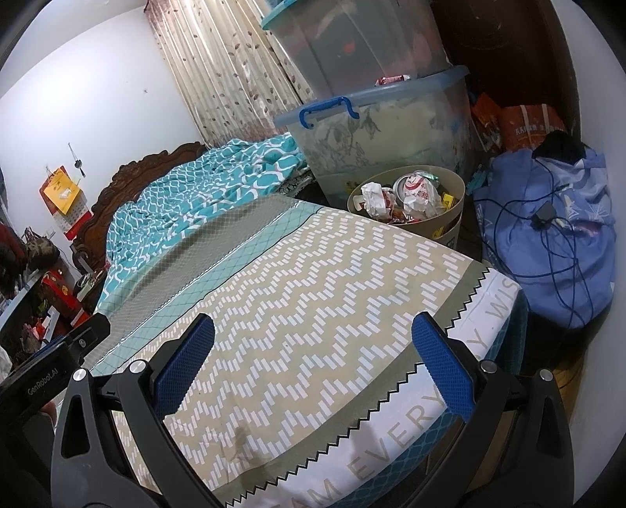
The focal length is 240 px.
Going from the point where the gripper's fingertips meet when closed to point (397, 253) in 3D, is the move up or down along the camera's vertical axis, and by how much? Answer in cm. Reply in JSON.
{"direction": "up", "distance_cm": 3.6}

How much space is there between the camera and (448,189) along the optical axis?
1.292 feet

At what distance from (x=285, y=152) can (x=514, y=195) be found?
812mm

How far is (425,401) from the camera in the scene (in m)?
0.134

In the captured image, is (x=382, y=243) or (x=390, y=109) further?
(x=390, y=109)

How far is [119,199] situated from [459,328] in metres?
2.606

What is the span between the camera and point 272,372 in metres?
0.208

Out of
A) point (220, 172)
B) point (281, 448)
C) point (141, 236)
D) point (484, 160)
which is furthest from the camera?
point (220, 172)

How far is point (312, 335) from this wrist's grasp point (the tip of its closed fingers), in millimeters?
107

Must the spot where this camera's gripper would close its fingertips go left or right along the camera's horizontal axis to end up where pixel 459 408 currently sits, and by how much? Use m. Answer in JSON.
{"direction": "right", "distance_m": 0.046}

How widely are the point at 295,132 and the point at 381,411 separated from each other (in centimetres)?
65.7

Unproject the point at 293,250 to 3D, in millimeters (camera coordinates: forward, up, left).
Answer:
(362, 3, 29)

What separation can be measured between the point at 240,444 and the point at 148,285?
53.6cm

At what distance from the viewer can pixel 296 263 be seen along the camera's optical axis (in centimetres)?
32.9

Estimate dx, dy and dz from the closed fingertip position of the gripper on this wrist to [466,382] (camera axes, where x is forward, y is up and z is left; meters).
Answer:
(-0.073, -0.005, -0.047)

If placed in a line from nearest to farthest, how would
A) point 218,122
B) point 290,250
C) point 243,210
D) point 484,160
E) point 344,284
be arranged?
point 344,284 < point 290,250 < point 243,210 < point 484,160 < point 218,122

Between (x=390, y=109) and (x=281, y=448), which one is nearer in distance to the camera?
(x=281, y=448)

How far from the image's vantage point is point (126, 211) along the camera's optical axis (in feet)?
5.465

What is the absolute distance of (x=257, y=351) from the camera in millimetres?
234

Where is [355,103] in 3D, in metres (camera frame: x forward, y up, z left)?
(0.407, 0.294, -0.085)

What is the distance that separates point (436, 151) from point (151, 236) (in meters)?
1.347

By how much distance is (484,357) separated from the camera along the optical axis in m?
0.139

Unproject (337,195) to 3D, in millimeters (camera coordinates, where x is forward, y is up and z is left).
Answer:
(697, 168, -72)

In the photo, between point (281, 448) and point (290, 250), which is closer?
point (281, 448)

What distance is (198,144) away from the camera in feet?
7.324

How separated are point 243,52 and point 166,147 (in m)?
1.385

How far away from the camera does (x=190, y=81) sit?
1.711 m
